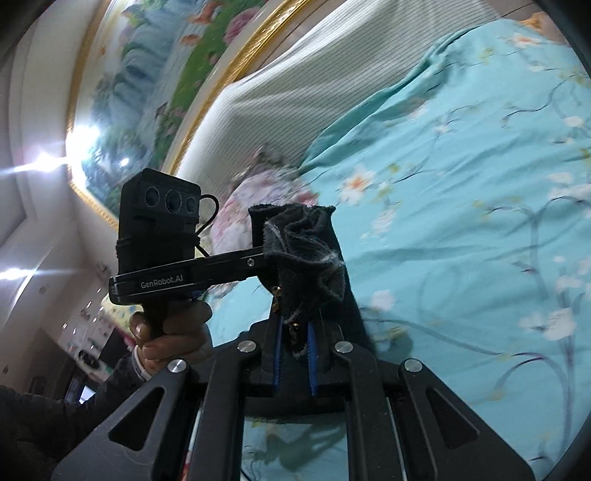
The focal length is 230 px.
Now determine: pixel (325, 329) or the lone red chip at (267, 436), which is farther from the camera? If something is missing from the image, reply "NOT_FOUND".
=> NOT_FOUND
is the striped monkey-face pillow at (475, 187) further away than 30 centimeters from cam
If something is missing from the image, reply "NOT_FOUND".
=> NOT_FOUND
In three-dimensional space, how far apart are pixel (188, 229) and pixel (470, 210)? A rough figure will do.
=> 28 centimeters
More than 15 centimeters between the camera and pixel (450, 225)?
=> yes
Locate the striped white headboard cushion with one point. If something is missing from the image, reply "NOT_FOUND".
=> (314, 85)
